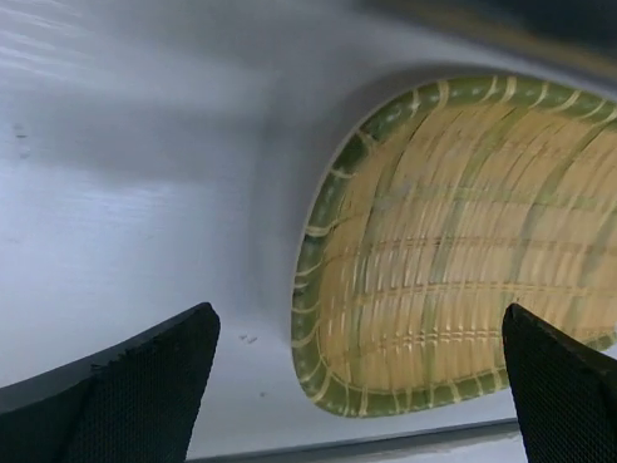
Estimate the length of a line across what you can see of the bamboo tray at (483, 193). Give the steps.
Physical size: about 16.8 cm
Edge pixels: (385, 414), (564, 87)
Size in pixels = sqrt((564 - 385)^2 + (414 - 87)^2) = 373 px
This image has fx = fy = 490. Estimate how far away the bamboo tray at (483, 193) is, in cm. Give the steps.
Depth = focal length * physical size / size in pixels = 490 * 16.8 / 373 = 22.1 cm
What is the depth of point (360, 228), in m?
0.201
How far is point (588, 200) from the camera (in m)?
0.241
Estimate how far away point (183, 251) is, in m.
0.194
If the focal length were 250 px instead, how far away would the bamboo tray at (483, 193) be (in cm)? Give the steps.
Depth = focal length * physical size / size in pixels = 250 * 16.8 / 373 = 11.3 cm
